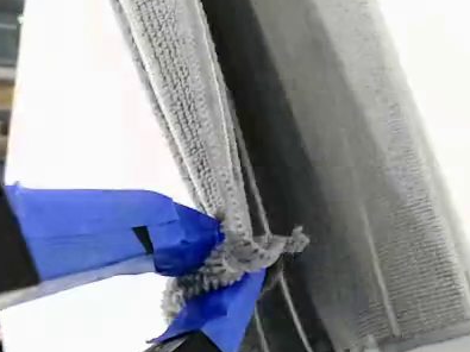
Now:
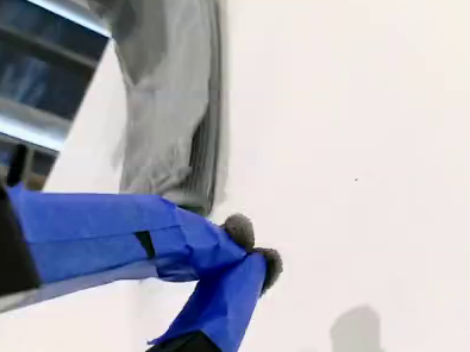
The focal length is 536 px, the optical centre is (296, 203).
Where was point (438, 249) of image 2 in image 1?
out of view
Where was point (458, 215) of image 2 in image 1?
out of view
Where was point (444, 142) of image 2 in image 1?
out of view
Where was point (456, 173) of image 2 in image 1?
out of view
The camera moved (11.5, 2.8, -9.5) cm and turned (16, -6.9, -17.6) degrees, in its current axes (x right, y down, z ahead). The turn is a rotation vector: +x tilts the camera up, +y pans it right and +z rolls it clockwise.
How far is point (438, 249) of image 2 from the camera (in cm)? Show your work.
Same point in image 1: out of view, so can't triangulate
Estimated depth ≈ 14.2 cm
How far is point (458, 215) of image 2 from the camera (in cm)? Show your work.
Same point in image 1: out of view, so can't triangulate
Estimated depth ≈ 14.0 cm
